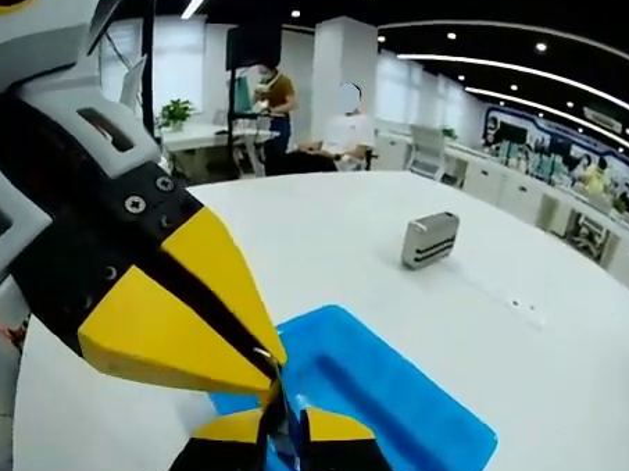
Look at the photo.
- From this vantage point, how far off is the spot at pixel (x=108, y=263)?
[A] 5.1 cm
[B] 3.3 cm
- [A]
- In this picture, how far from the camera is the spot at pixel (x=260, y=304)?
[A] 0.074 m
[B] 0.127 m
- [A]
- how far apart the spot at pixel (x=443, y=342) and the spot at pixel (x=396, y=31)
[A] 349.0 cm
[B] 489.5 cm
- [B]
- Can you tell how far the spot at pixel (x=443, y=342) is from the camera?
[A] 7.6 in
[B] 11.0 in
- [B]
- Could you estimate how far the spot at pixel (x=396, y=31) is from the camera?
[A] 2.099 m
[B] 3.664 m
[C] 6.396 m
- [B]
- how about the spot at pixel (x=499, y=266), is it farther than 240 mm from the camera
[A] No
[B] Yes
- [B]
